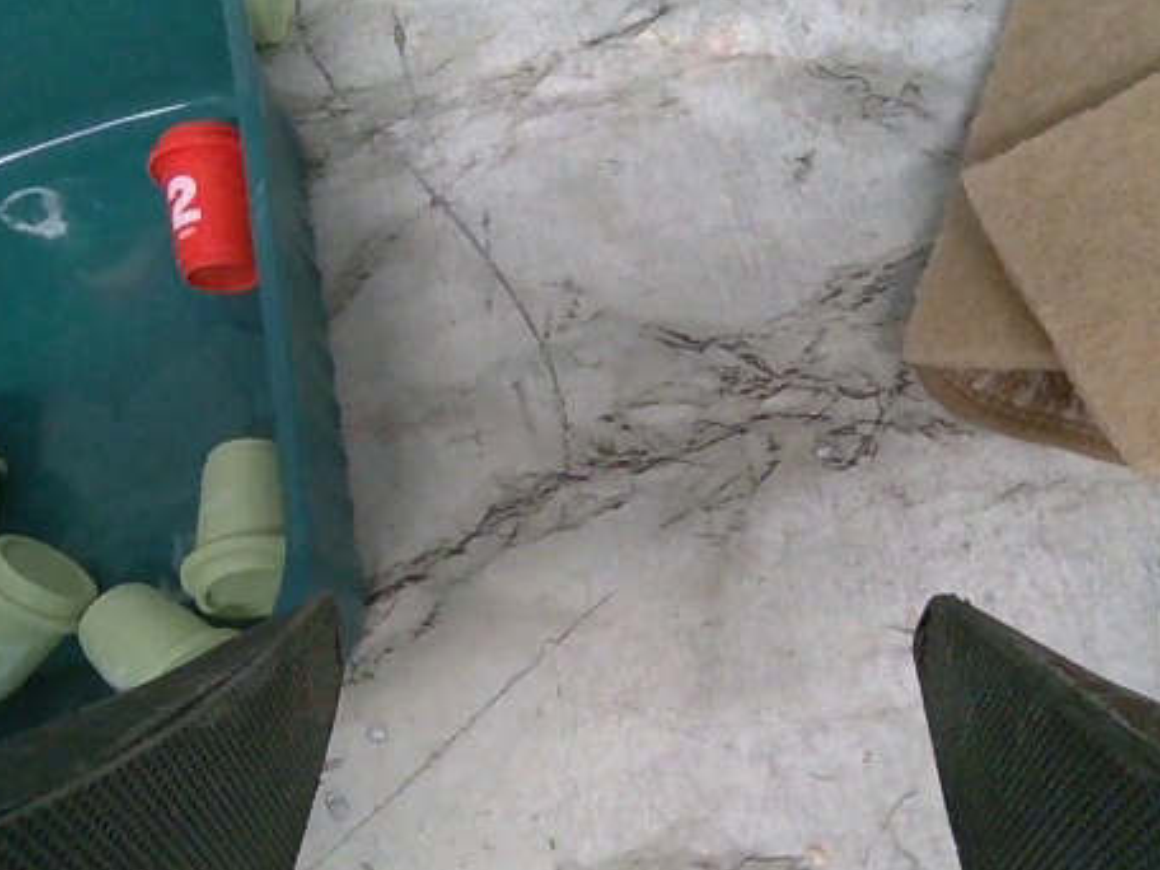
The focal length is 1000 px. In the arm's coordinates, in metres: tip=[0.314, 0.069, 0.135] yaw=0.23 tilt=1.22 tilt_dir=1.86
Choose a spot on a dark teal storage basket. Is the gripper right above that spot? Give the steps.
Dark teal storage basket: at (8, 301)
Spot straight below the gripper: (696, 732)
Gap right in the picture ≈ -0.226 m
Gap up in the picture ≈ 0.142 m
Picture right, in the arm's axes = (cos(yaw), sin(yaw)) = (cos(0.23), sin(0.23)) = (0.974, 0.228)
Picture up, in the arm's axes = (-sin(yaw), cos(yaw)) = (-0.228, 0.974)
Move = gap right × picture right + gap up × picture up = -0.226 × (0.974, 0.228) + 0.142 × (-0.228, 0.974) = (-0.253, 0.087) m
New position = tip + move = (0.314, 0.069) + (-0.253, 0.087) = (0.061, 0.156) m
Length of the move = √((-0.253)² + 0.087²) = 0.268 m
Lined up (within 0.02 m)? 0.268 ≥ 0.02, so no
